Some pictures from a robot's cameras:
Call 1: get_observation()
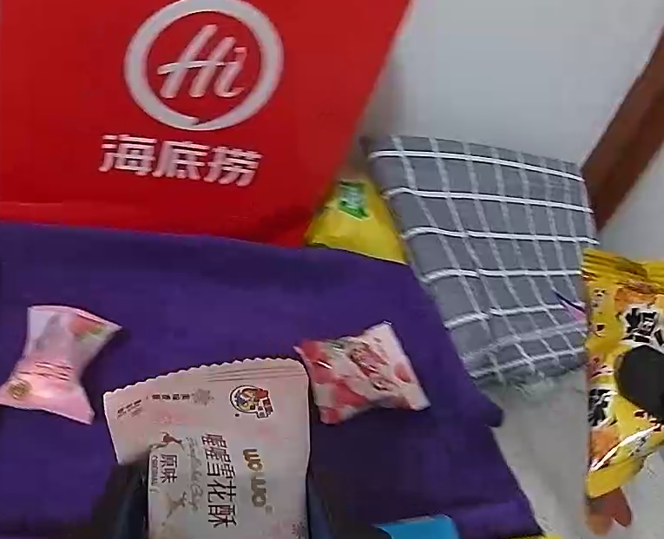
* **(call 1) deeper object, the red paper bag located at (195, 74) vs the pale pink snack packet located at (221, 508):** red paper bag
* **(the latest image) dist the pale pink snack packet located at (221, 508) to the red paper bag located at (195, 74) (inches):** 9.4
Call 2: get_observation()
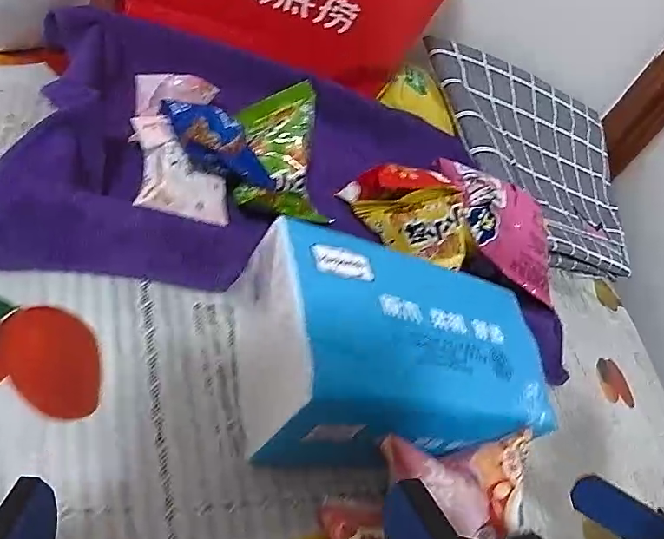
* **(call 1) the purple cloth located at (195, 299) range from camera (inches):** 13.5
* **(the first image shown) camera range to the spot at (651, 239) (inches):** 24.8
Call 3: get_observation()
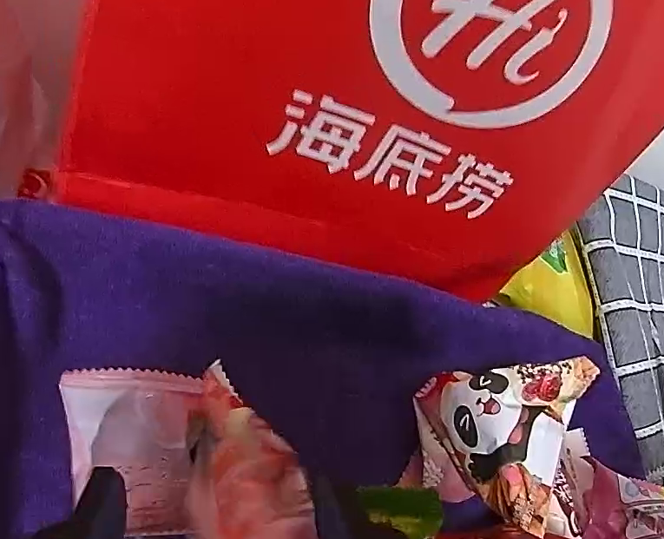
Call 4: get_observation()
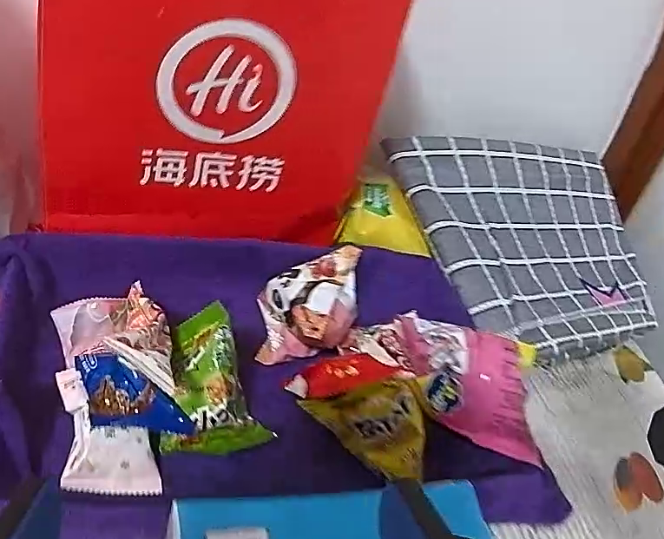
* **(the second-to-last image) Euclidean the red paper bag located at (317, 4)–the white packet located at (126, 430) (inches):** 5.2
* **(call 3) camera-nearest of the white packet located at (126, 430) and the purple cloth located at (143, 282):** white packet
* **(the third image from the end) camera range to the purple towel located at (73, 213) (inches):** 7.7
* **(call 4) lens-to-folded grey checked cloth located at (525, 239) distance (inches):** 20.2
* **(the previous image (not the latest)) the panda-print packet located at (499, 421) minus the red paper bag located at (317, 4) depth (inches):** 1.8
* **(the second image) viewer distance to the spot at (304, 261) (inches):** 8.3
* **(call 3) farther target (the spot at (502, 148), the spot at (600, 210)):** spot at (600, 210)
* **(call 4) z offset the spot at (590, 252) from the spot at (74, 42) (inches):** 12.3
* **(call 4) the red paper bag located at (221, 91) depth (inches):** 12.2
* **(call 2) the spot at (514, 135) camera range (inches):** 21.3
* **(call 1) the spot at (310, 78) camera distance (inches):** 11.9
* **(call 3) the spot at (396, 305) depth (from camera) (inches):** 9.1
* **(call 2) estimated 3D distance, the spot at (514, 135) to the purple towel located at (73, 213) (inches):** 18.7
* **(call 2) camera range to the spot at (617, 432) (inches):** 15.7
